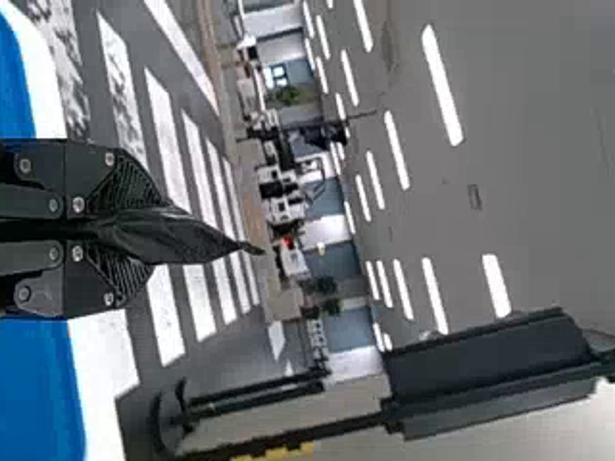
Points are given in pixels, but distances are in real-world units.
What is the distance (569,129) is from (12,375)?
9.763 feet

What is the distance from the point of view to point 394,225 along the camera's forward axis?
7840 millimetres

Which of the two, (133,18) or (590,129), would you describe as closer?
(590,129)

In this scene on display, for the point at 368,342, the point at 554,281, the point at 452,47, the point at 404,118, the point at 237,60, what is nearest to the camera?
the point at 554,281

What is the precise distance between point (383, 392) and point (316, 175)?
9287mm

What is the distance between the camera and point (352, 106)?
9032 millimetres

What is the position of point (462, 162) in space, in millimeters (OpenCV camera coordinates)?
(1536, -681, 4193)

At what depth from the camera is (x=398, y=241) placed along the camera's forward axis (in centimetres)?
777.4

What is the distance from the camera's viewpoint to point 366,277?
11.533 metres

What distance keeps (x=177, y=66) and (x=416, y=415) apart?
4303mm

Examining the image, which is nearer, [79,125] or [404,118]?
[79,125]

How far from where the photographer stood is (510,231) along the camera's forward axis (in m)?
3.560

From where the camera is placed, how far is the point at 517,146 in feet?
10.305

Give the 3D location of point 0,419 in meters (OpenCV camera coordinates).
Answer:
(-0.185, 0.114, 0.242)

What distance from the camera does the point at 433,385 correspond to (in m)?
1.488

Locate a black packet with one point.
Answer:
(183, 237)

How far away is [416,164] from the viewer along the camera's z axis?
5.644 meters

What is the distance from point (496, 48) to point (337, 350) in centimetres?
936.2
